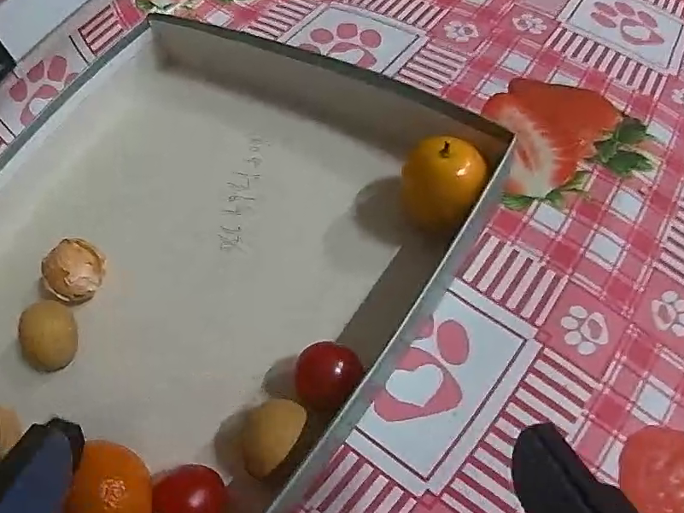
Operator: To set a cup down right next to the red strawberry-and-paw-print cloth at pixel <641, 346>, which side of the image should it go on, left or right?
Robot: right
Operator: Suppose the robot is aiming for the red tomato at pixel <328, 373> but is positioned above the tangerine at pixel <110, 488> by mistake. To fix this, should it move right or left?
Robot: right
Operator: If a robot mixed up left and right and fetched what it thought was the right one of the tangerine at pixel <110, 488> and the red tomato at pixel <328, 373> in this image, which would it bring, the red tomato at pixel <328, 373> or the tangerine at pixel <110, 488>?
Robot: the tangerine
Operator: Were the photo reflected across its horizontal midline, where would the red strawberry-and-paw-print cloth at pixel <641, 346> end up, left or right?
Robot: right
